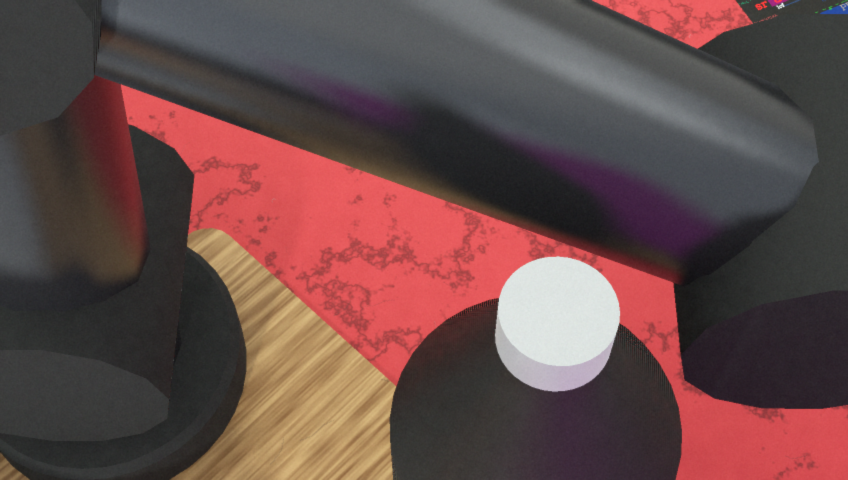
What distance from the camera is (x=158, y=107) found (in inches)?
28.35

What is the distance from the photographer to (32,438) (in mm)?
584

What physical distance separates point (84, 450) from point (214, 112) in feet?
0.893

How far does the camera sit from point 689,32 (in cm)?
74.5

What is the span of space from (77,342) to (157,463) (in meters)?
0.117

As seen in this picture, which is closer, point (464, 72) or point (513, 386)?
point (513, 386)

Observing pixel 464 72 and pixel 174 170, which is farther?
pixel 174 170

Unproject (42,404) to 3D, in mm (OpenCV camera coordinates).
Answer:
(-161, 69, 529)

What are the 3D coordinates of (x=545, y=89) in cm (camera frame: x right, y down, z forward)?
(3.6, -4.5, 37.2)

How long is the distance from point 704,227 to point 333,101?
0.131 m

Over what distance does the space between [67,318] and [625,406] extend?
246 mm

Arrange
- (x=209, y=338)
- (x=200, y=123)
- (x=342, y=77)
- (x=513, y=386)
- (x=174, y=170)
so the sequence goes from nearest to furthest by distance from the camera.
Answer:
(x=513, y=386), (x=342, y=77), (x=174, y=170), (x=209, y=338), (x=200, y=123)

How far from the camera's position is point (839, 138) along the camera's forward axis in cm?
42.1

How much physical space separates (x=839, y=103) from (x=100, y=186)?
0.257 metres

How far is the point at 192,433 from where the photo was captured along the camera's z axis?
0.588 meters

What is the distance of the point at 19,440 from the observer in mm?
584

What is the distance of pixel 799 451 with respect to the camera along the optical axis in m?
0.618

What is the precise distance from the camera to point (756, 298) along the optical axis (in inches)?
15.92

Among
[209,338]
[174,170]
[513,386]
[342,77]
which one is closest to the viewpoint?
[513,386]

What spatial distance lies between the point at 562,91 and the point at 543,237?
30.6cm

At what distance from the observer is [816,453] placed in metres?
0.617

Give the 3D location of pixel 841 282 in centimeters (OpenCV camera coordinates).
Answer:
(13.1, 1.3, 39.4)

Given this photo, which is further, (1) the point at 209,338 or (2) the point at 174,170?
(1) the point at 209,338
